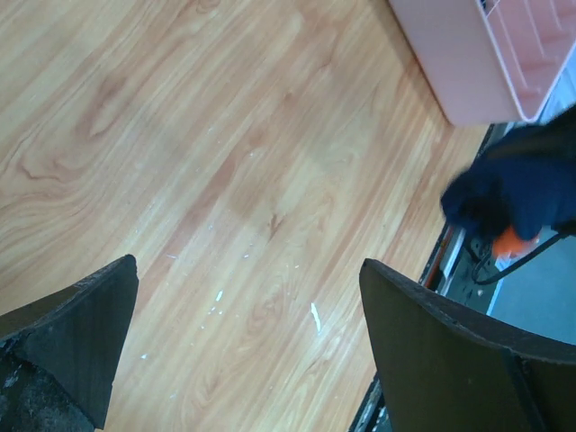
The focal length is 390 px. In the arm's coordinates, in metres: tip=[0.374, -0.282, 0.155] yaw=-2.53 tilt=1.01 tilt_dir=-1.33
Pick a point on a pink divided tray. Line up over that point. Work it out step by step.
Pink divided tray: pixel (492, 45)
Spot straight below the gripper: (145, 246)
Offset right in the picture ~ 0.298 m
Offset up in the picture ~ 0.188 m
Picture right, in the arm's axes = (cos(yaw), sin(yaw)) = (cos(-2.53), sin(-2.53)) = (-0.819, -0.574)
Picture up, in the arm's axes = (-sin(yaw), cos(yaw)) = (0.574, -0.819)
Move = offset right * picture right + offset up * picture up = 0.298 * (-0.819, -0.574) + 0.188 * (0.574, -0.819) = (-0.136, -0.325) m
Goal = tip + move = (0.374, -0.282) + (-0.136, -0.325) = (0.238, -0.607) m
Distance to move = sqrt((-0.136)**2 + (-0.325)**2) = 0.352 m
Lined up before moving (within 0.02 m)? 0.352 >= 0.02, so no
